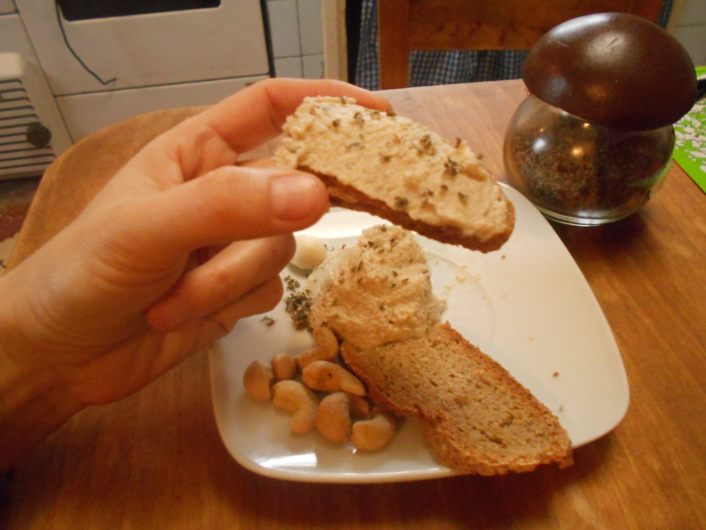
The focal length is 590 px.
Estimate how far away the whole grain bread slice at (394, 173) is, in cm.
21.6
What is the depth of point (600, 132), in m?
0.287
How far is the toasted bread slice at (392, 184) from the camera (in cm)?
21.6
